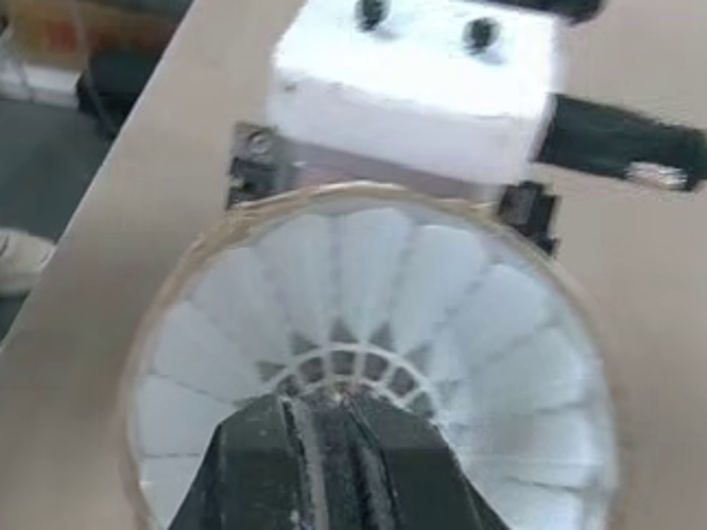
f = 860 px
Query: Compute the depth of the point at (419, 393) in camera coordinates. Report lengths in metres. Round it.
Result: About 0.14 m.
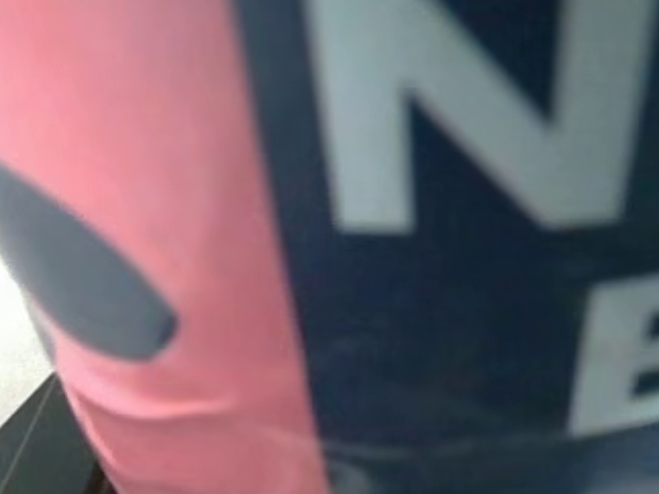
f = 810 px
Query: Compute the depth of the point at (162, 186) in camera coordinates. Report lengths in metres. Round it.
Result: About 0.05 m.
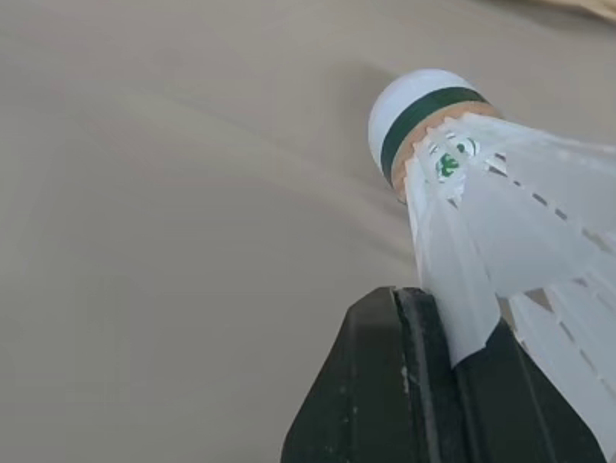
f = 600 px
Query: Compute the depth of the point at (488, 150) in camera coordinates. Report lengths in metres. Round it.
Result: About 0.11 m.
